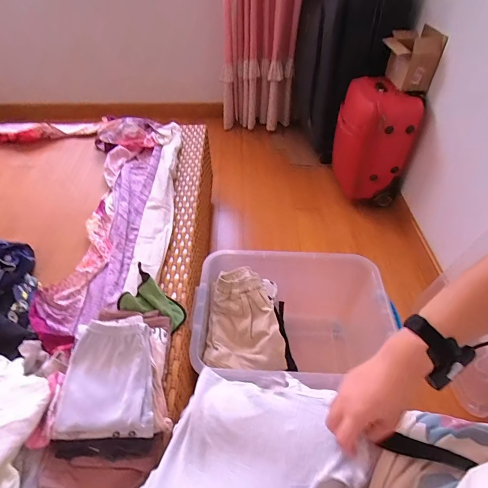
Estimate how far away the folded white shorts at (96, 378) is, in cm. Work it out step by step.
Edges: (102, 321), (102, 438)
Physical span ≈ 21.9 cm
Span in pixels = 438 - 321 = 117 px
Focal length ≈ 330 px
Distance from the camera = focal length * physical span / span in pixels = 330 * 21.9 / 117 = 61.8 cm
